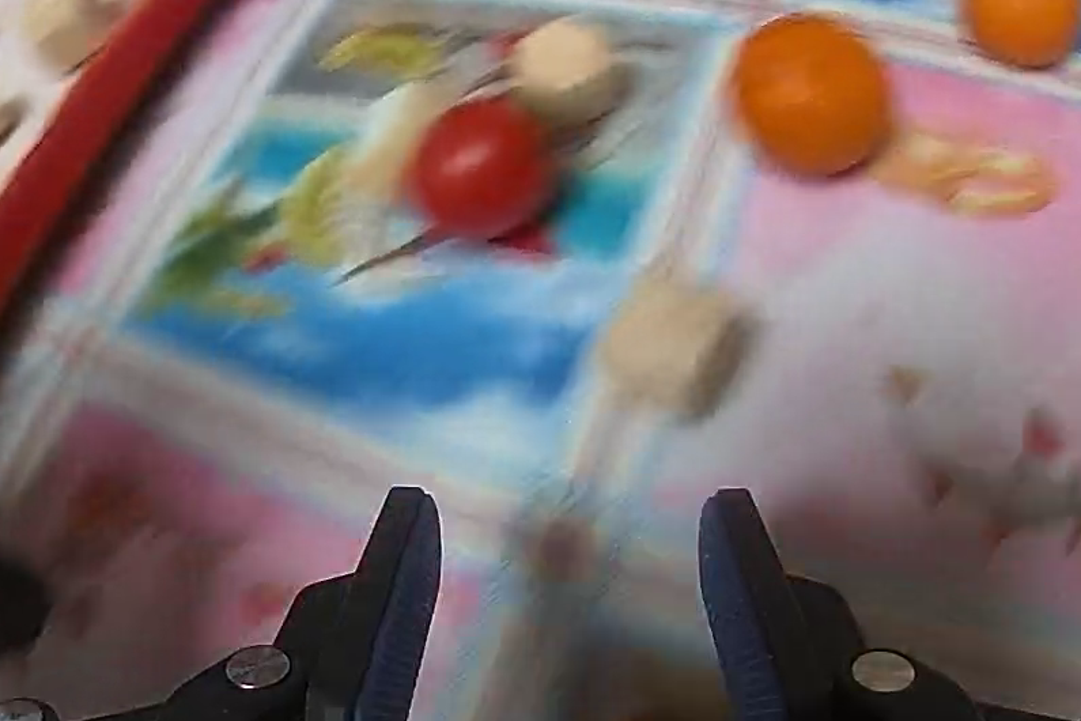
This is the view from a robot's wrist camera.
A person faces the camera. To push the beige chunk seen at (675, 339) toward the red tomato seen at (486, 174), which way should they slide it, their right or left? right
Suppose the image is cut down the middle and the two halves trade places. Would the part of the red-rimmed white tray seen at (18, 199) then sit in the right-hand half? yes
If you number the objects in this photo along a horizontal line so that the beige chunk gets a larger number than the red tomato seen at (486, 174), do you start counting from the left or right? left
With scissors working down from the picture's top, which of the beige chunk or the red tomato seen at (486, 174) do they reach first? the red tomato
